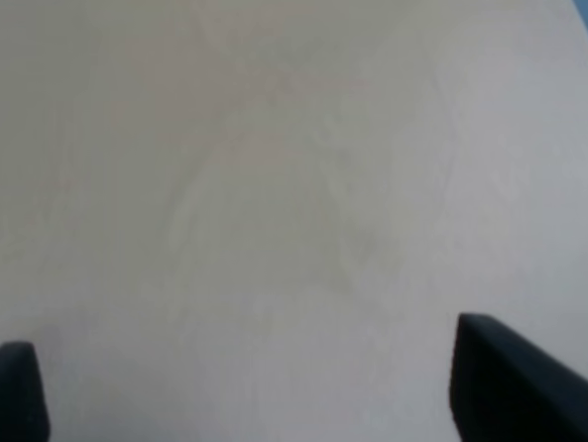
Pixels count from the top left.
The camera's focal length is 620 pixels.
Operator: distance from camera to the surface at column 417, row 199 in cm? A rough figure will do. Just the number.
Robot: 45
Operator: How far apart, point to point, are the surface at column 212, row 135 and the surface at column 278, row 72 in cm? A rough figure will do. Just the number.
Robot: 8
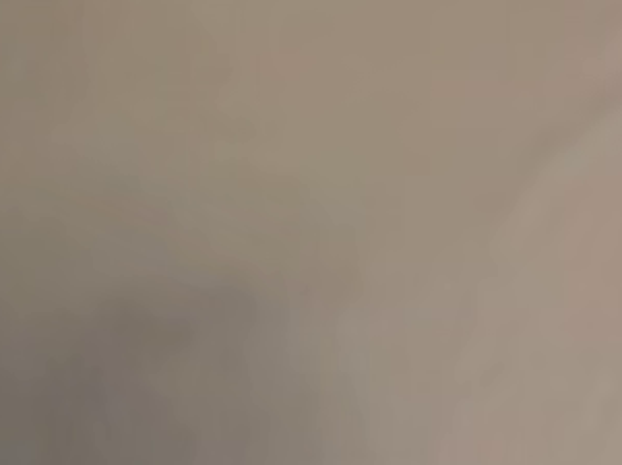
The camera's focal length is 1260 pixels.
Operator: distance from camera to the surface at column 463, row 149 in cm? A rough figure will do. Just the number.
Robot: 45
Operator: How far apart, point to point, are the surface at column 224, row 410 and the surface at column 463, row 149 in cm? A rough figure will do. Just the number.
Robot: 13
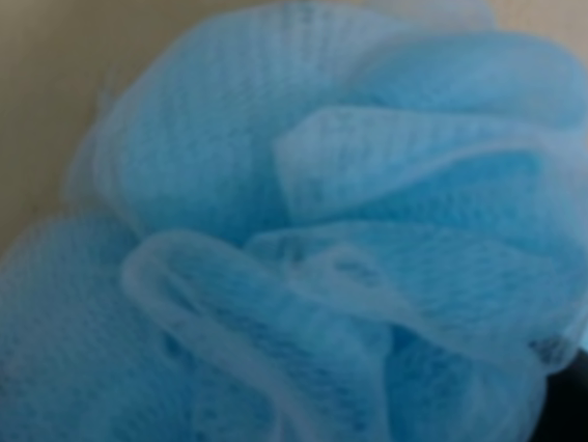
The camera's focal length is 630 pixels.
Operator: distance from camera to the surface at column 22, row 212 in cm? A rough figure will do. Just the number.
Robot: 17
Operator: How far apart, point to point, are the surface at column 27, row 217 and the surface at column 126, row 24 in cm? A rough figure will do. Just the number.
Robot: 6
